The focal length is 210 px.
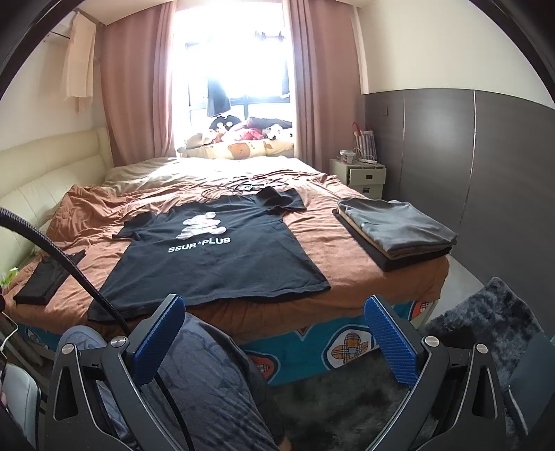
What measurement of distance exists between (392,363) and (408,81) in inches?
79.83

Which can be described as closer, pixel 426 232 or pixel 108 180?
pixel 426 232

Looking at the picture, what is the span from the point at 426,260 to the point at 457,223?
41.17 inches

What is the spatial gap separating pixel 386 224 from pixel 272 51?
2.475 m

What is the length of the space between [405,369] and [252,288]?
0.412m

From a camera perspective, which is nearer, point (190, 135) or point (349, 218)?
point (349, 218)

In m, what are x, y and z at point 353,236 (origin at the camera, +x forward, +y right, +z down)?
(0.648, 0.238, -0.001)

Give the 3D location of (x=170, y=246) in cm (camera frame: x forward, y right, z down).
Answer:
(65.2, -34.0, 3.4)

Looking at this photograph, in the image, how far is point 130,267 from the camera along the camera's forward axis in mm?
549

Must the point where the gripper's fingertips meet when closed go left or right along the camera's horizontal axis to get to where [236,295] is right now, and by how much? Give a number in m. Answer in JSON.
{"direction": "left", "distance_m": 0.079}

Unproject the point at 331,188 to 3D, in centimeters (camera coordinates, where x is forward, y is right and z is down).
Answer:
(108.2, 28.3, -24.5)

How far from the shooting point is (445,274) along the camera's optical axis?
1.698 ft

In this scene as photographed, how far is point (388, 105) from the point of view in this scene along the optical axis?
60.87 inches

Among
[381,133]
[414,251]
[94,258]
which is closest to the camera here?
[414,251]

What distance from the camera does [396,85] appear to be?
135.7 centimetres

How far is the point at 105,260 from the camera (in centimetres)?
59.8

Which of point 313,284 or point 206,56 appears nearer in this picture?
point 313,284

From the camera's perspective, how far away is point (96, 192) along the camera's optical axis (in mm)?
1023

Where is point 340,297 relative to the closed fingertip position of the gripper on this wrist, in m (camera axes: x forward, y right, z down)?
(0.330, 0.142, 0.099)

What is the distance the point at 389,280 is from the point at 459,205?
1.158m

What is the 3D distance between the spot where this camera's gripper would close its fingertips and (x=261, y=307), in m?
0.322

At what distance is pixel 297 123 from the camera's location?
6.000 ft

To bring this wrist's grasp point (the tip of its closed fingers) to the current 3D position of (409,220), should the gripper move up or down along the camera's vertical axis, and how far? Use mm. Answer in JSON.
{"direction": "up", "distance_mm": 83}

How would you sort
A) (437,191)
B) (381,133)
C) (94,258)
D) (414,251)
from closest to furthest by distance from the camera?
1. (414,251)
2. (94,258)
3. (437,191)
4. (381,133)

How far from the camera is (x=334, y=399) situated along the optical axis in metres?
0.506

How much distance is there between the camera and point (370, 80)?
65.52 inches

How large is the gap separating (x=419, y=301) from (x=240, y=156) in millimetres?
1893
